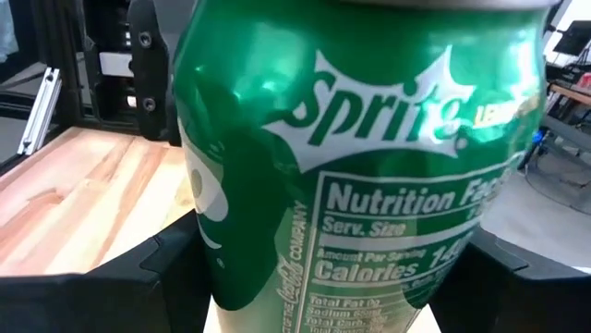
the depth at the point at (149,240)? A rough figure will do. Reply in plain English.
The point at (149,240) appears at a camera distance of 0.07 metres.
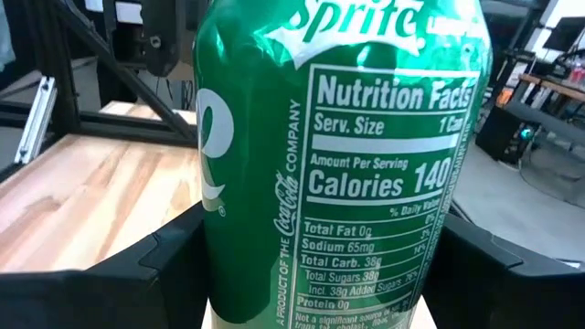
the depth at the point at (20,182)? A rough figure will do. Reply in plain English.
The point at (20,182) appears at a camera distance of 0.43 metres.
